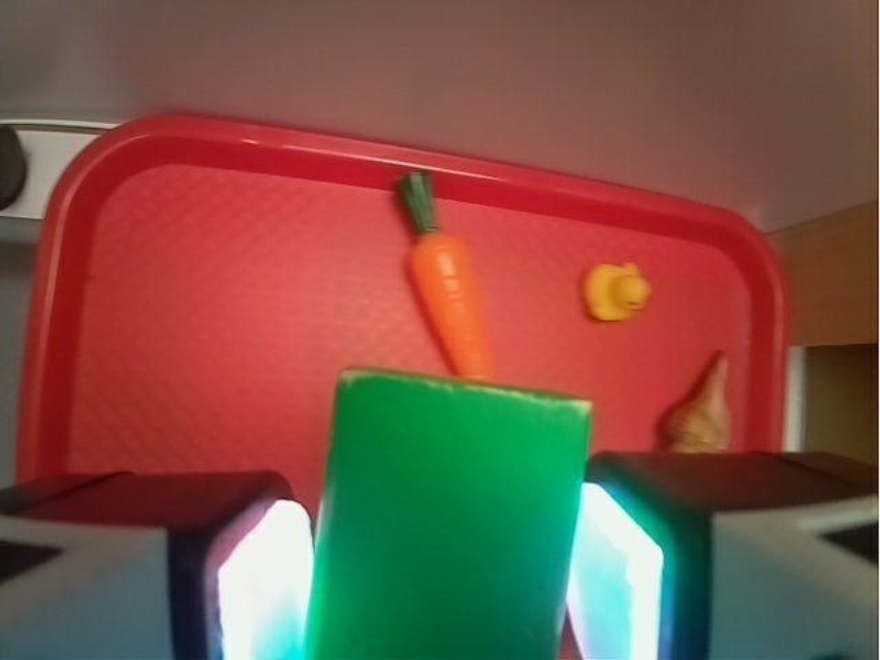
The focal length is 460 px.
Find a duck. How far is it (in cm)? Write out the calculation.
Position in the image: (615, 293)
Opposite edges: (583, 292), (649, 292)
Apparent span = 649 - 583 = 66 px
Physical span: about 3.5 cm
Distance from the camera = focal length * physical span / apparent span = 460 * 3.5 / 66 = 24.4 cm
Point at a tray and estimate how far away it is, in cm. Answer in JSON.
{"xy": [83, 220], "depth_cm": 20.8}
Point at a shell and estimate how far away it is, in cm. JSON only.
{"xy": [700, 410], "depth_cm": 25.9}
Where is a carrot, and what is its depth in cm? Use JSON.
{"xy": [448, 290], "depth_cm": 23.0}
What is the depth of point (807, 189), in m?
0.237
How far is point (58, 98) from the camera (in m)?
0.204
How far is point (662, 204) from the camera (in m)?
0.262
